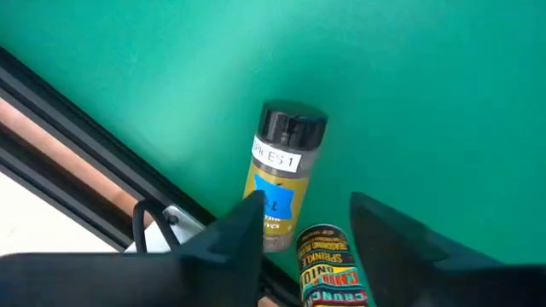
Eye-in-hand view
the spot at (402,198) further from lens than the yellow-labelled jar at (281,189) Yep
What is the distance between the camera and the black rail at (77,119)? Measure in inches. 8.1 inches
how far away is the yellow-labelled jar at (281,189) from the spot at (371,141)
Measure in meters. 0.088 meters
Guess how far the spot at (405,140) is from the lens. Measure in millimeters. 218 millimeters
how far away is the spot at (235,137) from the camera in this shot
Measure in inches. 8.7 inches
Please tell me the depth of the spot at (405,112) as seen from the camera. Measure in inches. 8.3 inches
